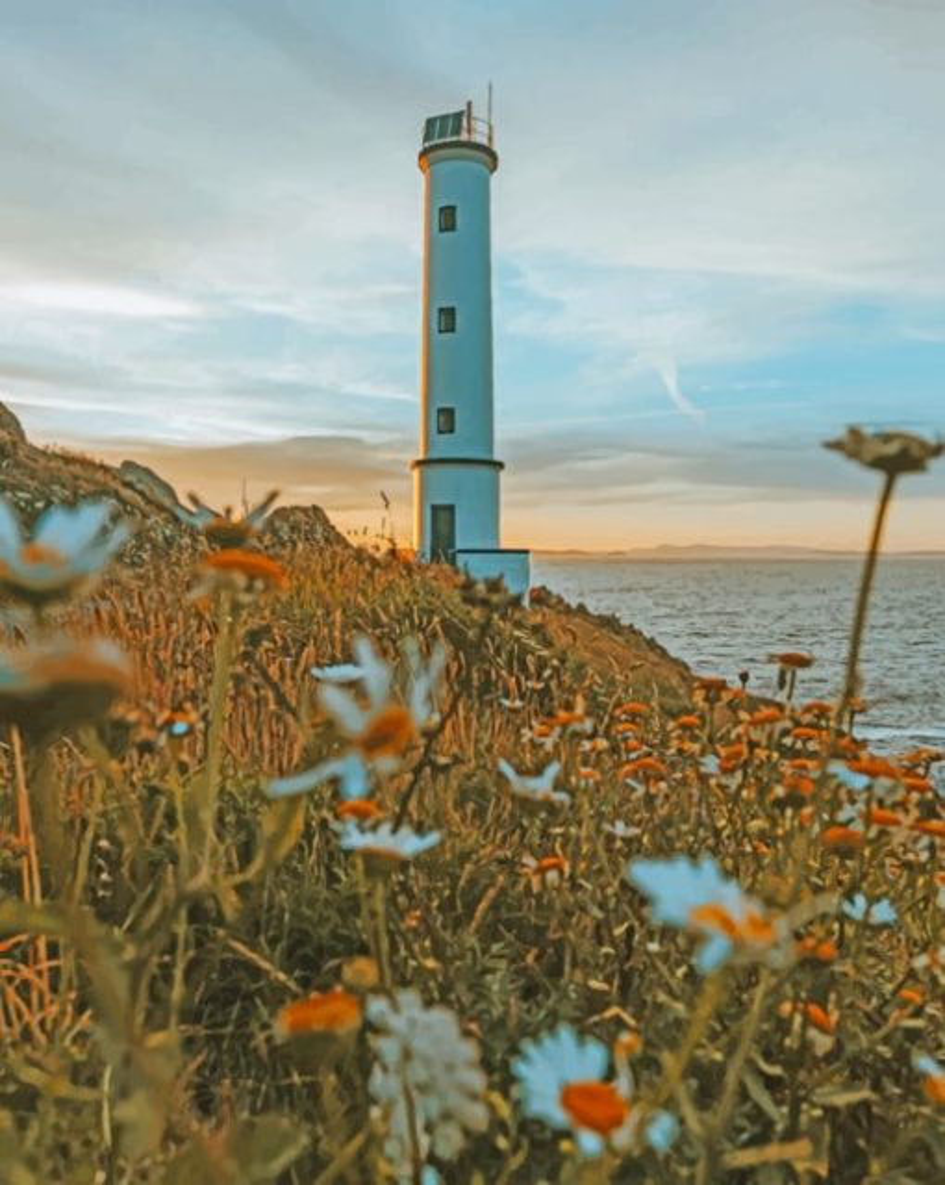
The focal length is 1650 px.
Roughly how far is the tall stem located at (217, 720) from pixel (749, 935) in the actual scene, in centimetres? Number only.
24.5
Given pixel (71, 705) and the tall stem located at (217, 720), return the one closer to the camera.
pixel (71, 705)
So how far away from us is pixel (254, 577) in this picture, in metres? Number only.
0.774
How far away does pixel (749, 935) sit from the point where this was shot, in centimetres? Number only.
64.1
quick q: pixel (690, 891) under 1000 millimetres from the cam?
Yes
